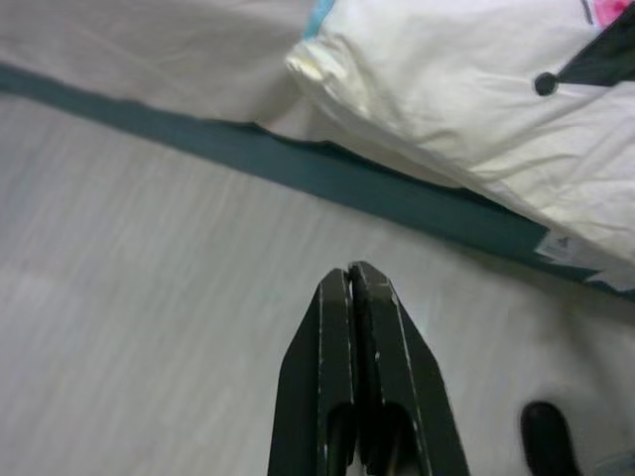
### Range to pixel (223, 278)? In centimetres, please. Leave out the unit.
75.7

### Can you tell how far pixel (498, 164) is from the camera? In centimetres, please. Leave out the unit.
34.7

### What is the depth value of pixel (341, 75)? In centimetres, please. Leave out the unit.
33.3

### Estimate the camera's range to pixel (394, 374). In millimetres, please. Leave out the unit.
68

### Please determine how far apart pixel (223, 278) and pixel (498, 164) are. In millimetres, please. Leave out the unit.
550

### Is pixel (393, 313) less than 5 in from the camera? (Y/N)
Y

